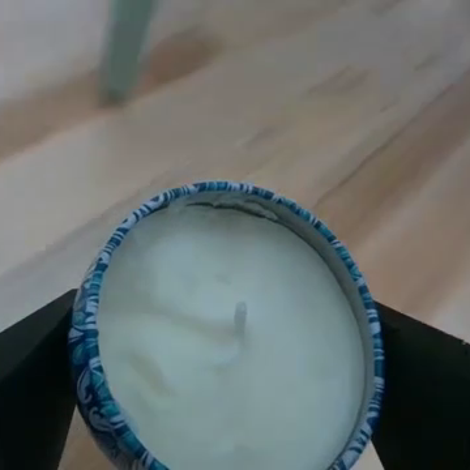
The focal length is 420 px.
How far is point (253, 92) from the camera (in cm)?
27.6
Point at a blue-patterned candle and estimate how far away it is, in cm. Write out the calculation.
Position in the image: (227, 347)
Edge pixels: (73, 325), (377, 325)
Span in the image = 377 - 73 = 304 px
Real span ≈ 6.0 cm
Distance = focal length · real span / span in the image = 420 · 6.0 / 304 = 8.3 cm
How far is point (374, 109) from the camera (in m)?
0.31
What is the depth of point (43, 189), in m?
0.20
